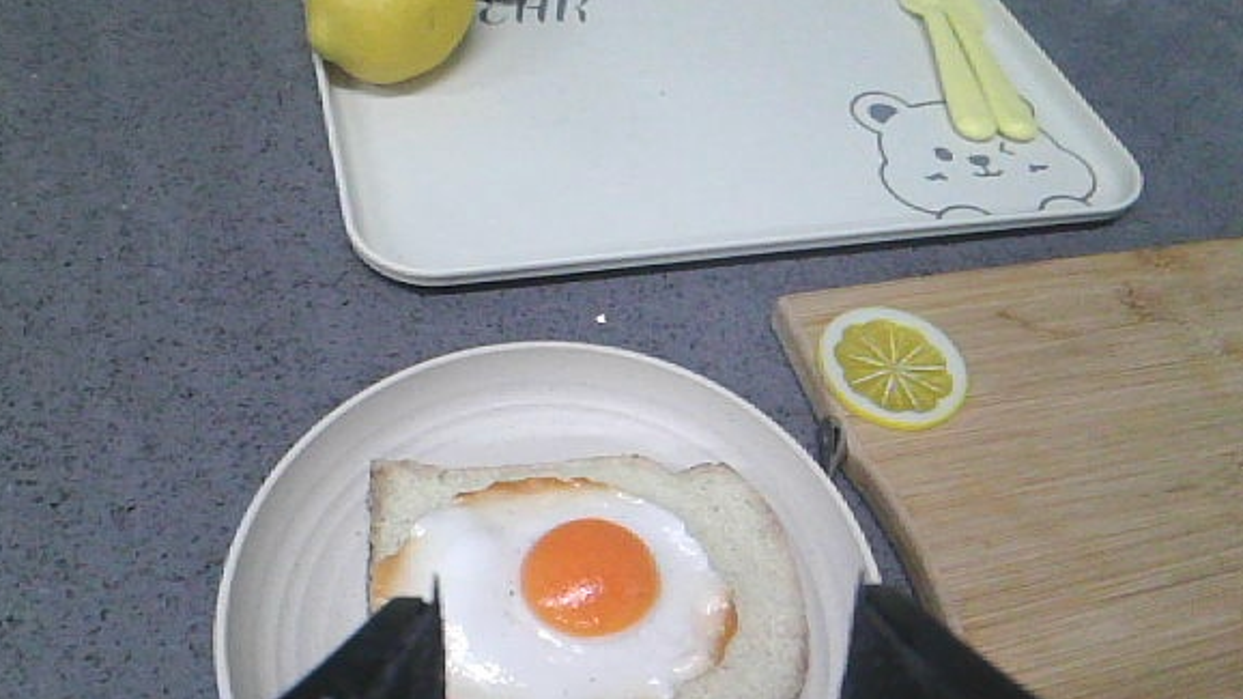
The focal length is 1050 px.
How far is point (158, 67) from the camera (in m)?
0.474
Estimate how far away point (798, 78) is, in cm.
54.0
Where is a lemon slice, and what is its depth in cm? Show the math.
Pixel: (893, 368)
Edge pixels: (820, 343), (963, 391)
Span in pixels = √((963 - 820)² + (391 - 343)²) = 151 px
Physical span ≈ 5.6 cm
Depth = focal length × physical span / span in pixels = 1050 × 5.6 / 151 = 38.9 cm
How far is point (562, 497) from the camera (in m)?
0.338
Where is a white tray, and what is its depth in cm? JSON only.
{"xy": [661, 104], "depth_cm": 51.0}
